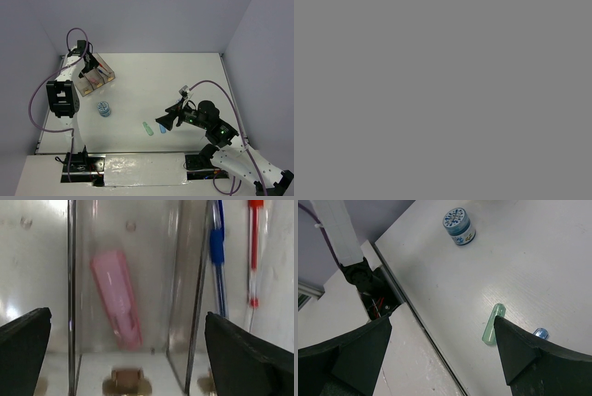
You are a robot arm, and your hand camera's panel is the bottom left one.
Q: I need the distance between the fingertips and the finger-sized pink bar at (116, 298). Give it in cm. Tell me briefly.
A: It's 7.8cm.
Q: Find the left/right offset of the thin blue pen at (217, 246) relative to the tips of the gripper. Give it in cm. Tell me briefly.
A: It's 6.9cm to the right.
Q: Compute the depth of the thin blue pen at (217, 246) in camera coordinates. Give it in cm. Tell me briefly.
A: That's 22.8cm.
